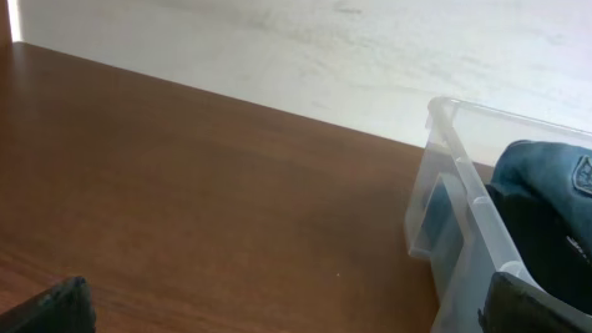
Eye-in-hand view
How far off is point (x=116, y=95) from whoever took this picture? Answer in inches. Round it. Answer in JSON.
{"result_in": 22}
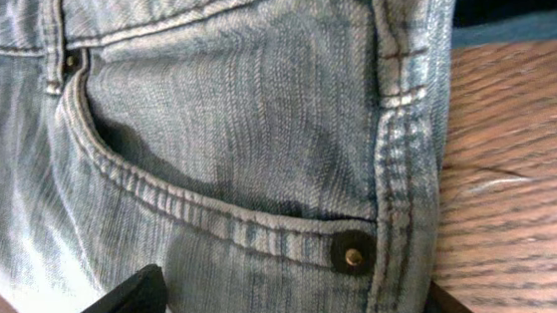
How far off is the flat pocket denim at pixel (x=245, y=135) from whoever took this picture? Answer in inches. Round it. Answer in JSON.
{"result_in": 4}
